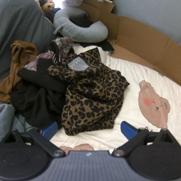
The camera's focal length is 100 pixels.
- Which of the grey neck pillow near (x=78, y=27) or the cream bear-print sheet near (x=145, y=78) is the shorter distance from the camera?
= grey neck pillow
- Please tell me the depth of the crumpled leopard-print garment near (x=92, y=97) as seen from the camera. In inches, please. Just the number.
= 12.1
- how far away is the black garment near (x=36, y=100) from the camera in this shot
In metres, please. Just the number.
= 0.288
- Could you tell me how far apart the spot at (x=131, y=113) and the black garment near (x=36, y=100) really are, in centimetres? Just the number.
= 36.4
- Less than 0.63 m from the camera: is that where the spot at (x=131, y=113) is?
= Yes.
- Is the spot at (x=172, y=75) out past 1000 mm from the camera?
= No.
